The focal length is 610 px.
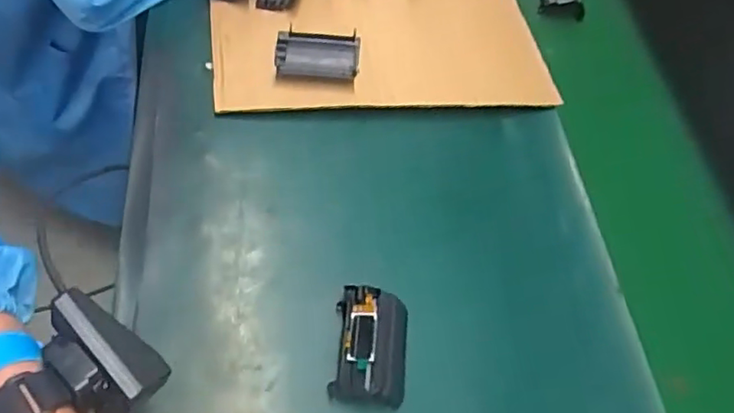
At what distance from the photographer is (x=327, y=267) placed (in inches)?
17.28

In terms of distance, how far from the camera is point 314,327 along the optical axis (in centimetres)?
41.3

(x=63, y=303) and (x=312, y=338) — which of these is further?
(x=312, y=338)

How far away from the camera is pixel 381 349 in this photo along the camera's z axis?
38.9 cm

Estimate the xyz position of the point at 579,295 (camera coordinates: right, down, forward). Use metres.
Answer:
(0.147, 0.063, 0.468)

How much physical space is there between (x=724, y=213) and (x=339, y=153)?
17.43 inches

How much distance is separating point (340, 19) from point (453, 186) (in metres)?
0.193

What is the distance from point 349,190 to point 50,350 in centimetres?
25.2

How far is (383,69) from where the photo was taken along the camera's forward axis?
535 mm

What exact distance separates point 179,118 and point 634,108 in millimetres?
465

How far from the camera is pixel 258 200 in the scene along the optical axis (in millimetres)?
453

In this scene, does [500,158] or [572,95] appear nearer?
[500,158]

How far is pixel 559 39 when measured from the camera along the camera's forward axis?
65.6 cm

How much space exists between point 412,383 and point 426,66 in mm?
276

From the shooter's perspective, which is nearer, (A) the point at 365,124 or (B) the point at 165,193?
(B) the point at 165,193

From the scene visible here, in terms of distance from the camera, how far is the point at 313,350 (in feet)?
1.325

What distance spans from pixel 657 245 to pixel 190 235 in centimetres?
54.1

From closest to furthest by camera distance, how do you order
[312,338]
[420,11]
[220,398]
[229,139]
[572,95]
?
1. [220,398]
2. [312,338]
3. [229,139]
4. [420,11]
5. [572,95]

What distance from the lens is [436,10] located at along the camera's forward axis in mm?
586

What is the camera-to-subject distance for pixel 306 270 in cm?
43.3

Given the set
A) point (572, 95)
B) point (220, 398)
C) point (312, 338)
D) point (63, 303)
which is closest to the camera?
point (63, 303)

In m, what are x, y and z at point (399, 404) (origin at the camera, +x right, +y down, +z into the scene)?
(0.018, 0.126, 0.399)

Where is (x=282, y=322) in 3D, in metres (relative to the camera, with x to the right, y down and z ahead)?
(-0.058, 0.078, 0.408)
